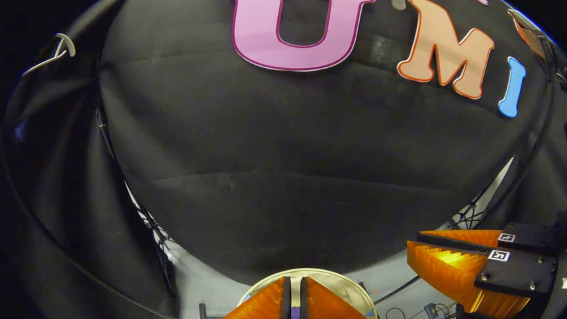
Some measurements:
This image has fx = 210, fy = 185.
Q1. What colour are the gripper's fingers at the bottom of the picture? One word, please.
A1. Orange

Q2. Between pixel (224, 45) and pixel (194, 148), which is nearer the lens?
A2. Pixel (224, 45)

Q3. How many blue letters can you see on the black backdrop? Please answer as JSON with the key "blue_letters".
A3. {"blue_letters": 1}

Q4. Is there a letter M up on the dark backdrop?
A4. Yes, there is.

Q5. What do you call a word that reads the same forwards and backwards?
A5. It is called a palindrome.

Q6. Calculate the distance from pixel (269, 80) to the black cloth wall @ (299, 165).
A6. 9.5 inches

